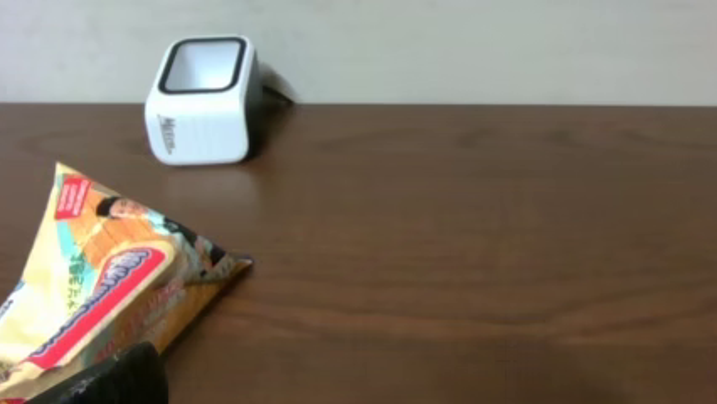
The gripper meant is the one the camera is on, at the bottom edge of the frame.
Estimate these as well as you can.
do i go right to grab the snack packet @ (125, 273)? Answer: No
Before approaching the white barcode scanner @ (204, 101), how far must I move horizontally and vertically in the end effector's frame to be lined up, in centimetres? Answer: Go 19.7 cm left and 5.6 cm down.
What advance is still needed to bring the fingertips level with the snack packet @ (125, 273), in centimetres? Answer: About 17.0 cm.
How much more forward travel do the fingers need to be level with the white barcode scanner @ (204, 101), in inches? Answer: Looks like 14.9 in.
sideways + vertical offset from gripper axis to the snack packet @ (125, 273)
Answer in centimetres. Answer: Move the gripper 16.4 cm left and 9.0 cm down.
